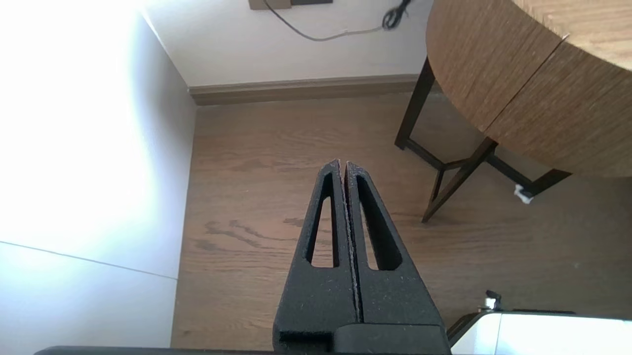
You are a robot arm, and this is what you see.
Identify the one closer to the camera: the wooden floor at pixel x=247, y=148 or pixel x=189, y=39. Pixel x=189, y=39
Depth-wise, pixel x=182, y=61 or pixel x=4, y=307: which comes first? Pixel x=4, y=307
If I drew a straight line from the wooden floor at pixel x=247, y=148 to pixel x=4, y=307, how long would it be? About 67.3cm
What's the z-distance of pixel x=100, y=246 from the camera? About 56.8cm
Tell me the distance between the camera and pixel x=370, y=39. About 82.8cm
Can you estimate how far pixel x=484, y=98 is from pixel x=189, y=39? About 70.9cm
Now find how far pixel x=182, y=61 is from pixel x=100, y=246. About 54.6cm
What is the true 3D distance from pixel x=370, y=39 to pixel x=474, y=72? About 48.2cm
